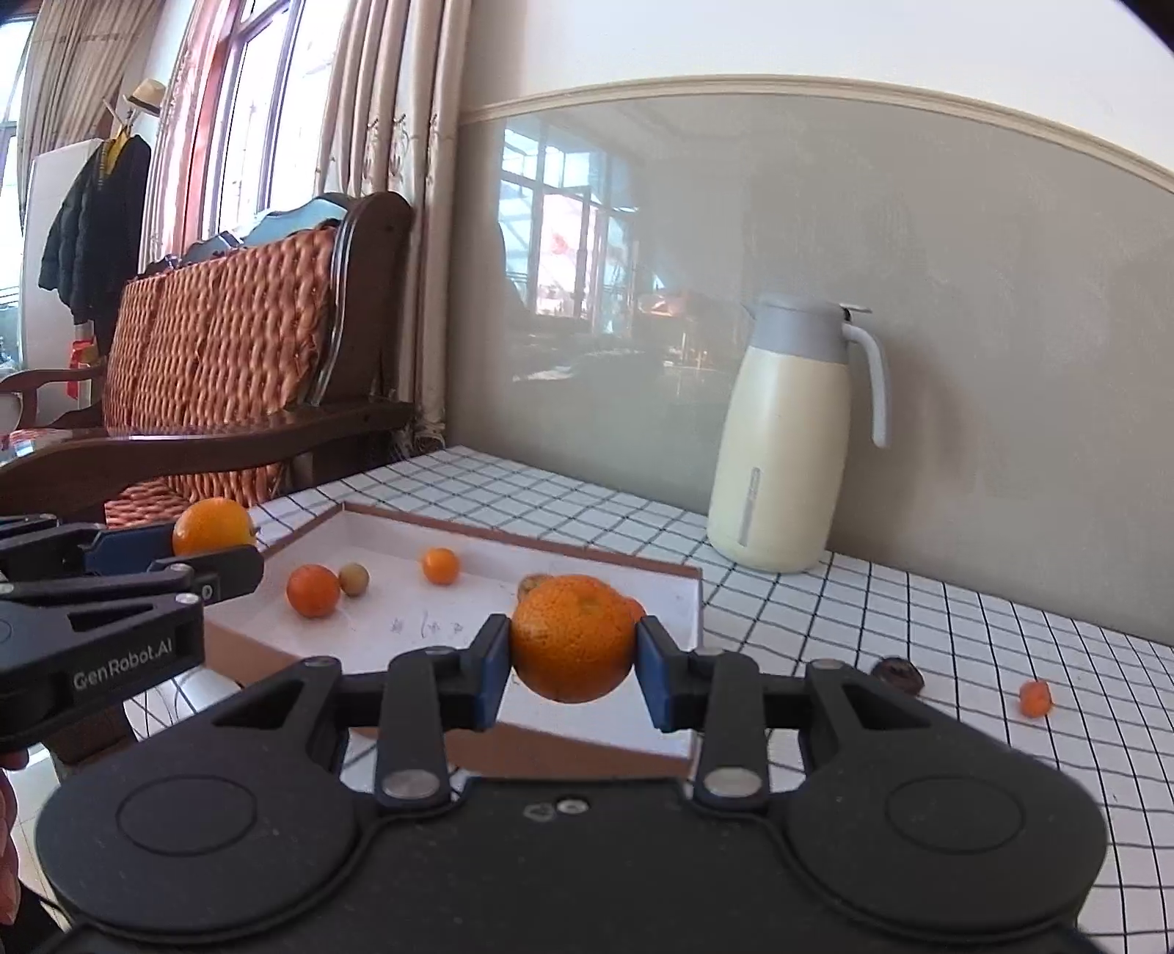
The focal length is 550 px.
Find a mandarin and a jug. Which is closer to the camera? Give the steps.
Mandarin: at (572, 634), depth ≈ 13.0 cm
Jug: at (784, 435), depth ≈ 48.7 cm
Comparison: 13.0 < 48.7
Answer: mandarin
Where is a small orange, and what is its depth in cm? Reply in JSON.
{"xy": [312, 588], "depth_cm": 37.2}
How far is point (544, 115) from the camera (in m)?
0.669
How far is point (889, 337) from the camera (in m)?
0.527
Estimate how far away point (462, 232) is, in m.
0.800
